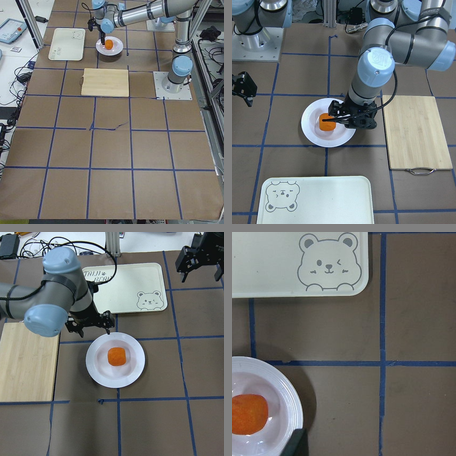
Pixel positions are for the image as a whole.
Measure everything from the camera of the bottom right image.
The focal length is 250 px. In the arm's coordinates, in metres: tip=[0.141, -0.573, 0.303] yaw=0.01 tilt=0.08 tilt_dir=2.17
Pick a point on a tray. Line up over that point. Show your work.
Tray: pixel (255, 258)
Where the gripper would land: (377, 365)
Gap right in the picture ~ -0.216 m
Gap up in the picture ~ 0.202 m
Picture right, in the arm's axes = (cos(yaw), sin(yaw)) = (cos(0.01), sin(0.01)) = (1.000, 0.010)
Picture up, in the arm's axes = (-sin(yaw), cos(yaw)) = (-0.010, 1.000)
Move = gap right * picture right + gap up * picture up = -0.216 * (1.000, 0.010) + 0.202 * (-0.010, 1.000) = (-0.218, 0.200) m
Goal = tip + move = (0.141, -0.573) + (-0.218, 0.200) = (-0.077, -0.373) m
Length of the move = sqrt((-0.218)**2 + 0.200**2) = 0.296 m
Lined up before moving (within 0.02 m)? 0.296 >= 0.02, so no
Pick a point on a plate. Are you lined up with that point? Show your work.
Plate: pixel (293, 396)
Where the gripper would land: (377, 365)
Gap right in the picture ~ -0.152 m
Gap up in the picture ~ -0.049 m
Picture right, in the arm's axes = (cos(yaw), sin(yaw)) = (cos(0.01), sin(0.01)) = (1.000, 0.010)
Picture up, in the arm's axes = (-sin(yaw), cos(yaw)) = (-0.010, 1.000)
Move = gap right * picture right + gap up * picture up = -0.152 * (1.000, 0.010) + (-0.049) * (-0.010, 1.000) = (-0.152, -0.051) m
Goal = tip + move = (0.141, -0.573) + (-0.152, -0.051) = (-0.011, -0.624) m
Length of the move = sqrt((-0.152)**2 + (-0.051)**2) = 0.160 m
Lined up (within 0.02 m)? 0.160 >= 0.02, so no
